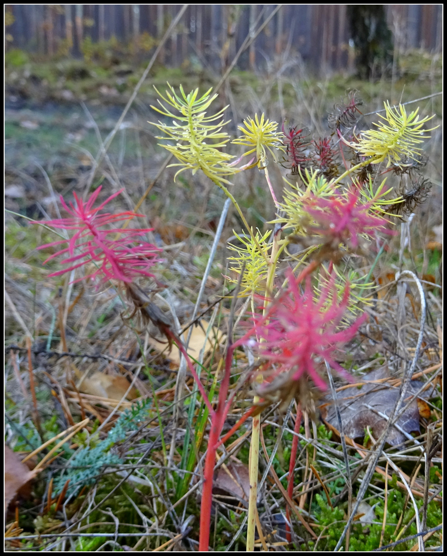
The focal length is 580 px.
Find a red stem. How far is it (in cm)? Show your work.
Pixel: (212, 453)
Edges: (200, 550), (229, 345)
Size in pixels = sqrt((229 - 200)^2 + (550 - 345)^2) = 207 px
Actual size: about 9.1 cm
Distance = focal length * actual size / size in pixels = 580 * 9.1 / 207 = 25.5 cm
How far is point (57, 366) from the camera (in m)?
0.582
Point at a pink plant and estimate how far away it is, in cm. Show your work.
Pixel: (303, 332)
Edges: (260, 389), (349, 289)
Size in pixels = sqrt((349 - 260)^2 + (389 - 289)^2) = 134 px
Actual size: about 5.1 cm
Distance = focal length * actual size / size in pixels = 580 * 5.1 / 134 = 22.1 cm
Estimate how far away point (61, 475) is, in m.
0.424
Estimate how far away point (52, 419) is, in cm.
50.1
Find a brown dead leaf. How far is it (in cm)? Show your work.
Pixel: (374, 409)
Edges: (320, 408), (418, 410)
Size in pixels = sqrt((418 - 320)^2 + (410 - 408)^2) = 98 px
Actual size: about 7.6 cm
Distance = focal length * actual size / size in pixels = 580 * 7.6 / 98 = 45.0 cm
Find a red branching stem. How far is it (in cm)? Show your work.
Pixel: (291, 471)
Edges: (286, 540), (300, 403)
Size in pixels = sqrt((300 - 286)^2 + (540 - 403)^2) = 138 px
Actual size: about 7.9 cm
Distance = focal length * actual size / size in pixels = 580 * 7.9 / 138 = 33.2 cm
